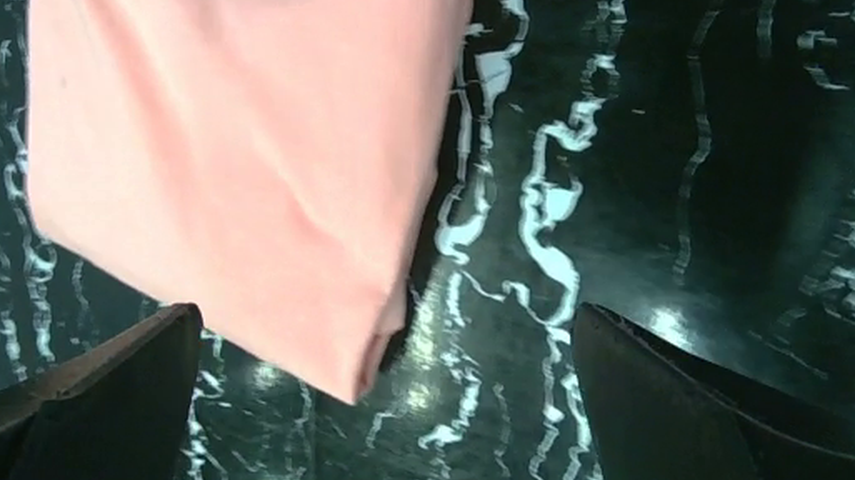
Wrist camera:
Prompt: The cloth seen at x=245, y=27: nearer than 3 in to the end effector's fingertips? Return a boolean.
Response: false

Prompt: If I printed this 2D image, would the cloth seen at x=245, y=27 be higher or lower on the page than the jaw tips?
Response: higher

